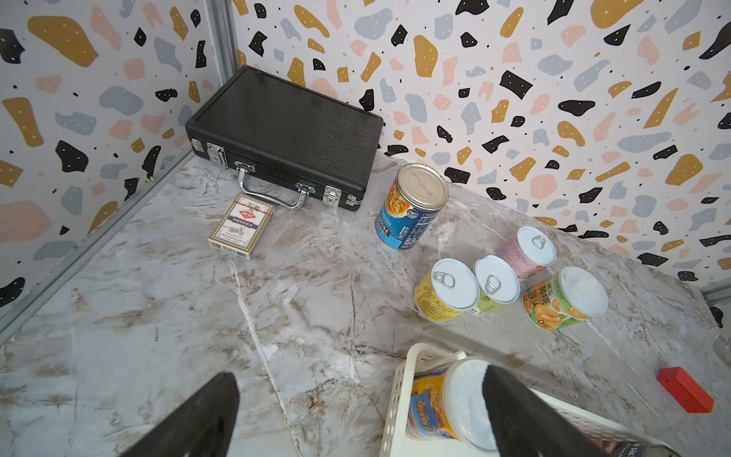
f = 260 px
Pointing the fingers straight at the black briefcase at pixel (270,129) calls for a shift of 152 mm left and 45 mm up.
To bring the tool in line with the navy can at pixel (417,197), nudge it right.
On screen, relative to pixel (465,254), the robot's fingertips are lower.
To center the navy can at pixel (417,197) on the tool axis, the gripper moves 81 mm right and 30 mm down.
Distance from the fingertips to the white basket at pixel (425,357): 223 mm.
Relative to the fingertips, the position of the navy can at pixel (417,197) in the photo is higher.
